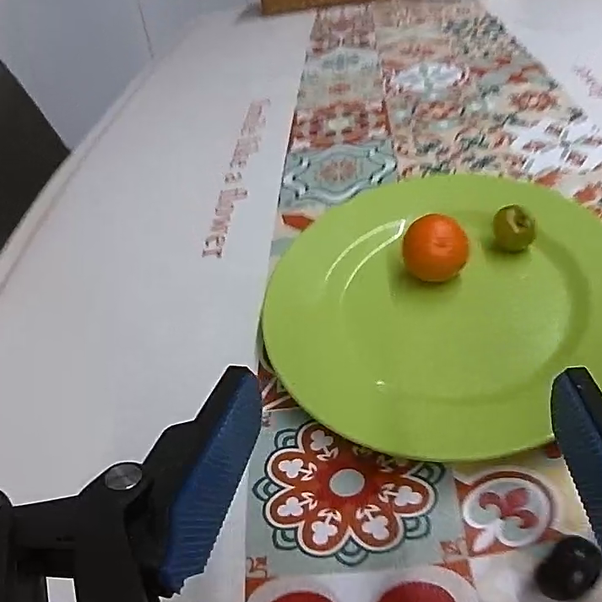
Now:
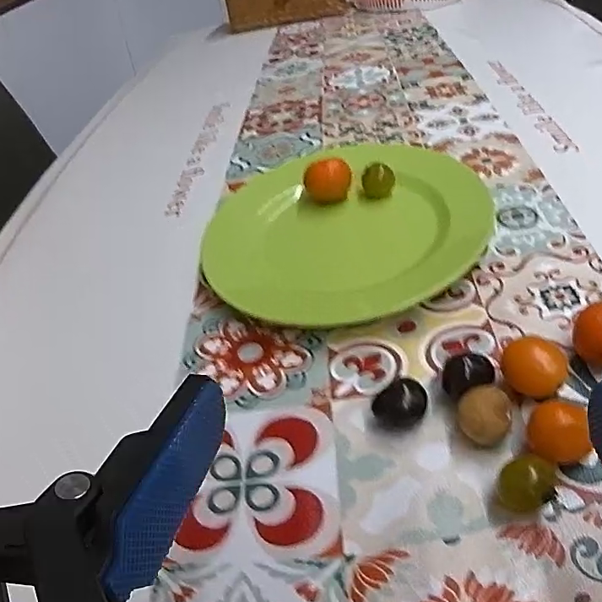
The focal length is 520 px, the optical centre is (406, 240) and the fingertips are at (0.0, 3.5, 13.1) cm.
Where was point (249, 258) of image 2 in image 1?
[329, 339]
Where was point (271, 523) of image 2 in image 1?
out of view
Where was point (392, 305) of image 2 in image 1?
[537, 431]
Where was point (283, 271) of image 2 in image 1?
[380, 366]
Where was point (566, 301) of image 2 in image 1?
out of view
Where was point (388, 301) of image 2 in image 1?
[530, 423]
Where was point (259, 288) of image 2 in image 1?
[351, 391]
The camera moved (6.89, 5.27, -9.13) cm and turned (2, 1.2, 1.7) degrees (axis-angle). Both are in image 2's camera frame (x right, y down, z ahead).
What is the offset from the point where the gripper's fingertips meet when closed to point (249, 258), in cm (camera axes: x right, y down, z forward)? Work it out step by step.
Same point in image 1: (329, 339)
Lens distortion: small
With the camera's turn undone = (329, 339) rotated by (-2, -1.2, -1.7) degrees = (321, 361)
Parallax in y = 361 - 258 = 103 px
Pixels from centre = 361 - 240 = 121 px
Depth = (focal length * move down - pixels from centre * move ahead) / parallax = (520 * 5.27 - 121 * (-9.13)) / 103 = (2740.4 - (-1104.73)) / 103 = 3845.13 / 103 = 37.3 cm
Right of the camera ~ -11.6 cm
Down from the camera ~ 1.3 cm
Offset = (right, down, depth) - fingertips = (-11.6, 1.3, 37.3) - (0.0, 3.5, 13.1) = (-11.6, -2.2, 24.2) cm
Between the fingers? no
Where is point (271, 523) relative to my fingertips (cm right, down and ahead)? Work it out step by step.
Same point in image 1: out of view, so can't triangulate
Depth by eye ~ 22.1 cm
Right of the camera ~ -6.6 cm
Down from the camera ~ 13.8 cm
Offset = (right, down, depth) - fingertips = (-6.6, 13.8, 22.1) - (0.0, 3.5, 13.1) = (-6.6, 10.3, 9.0) cm
Between the fingers? no
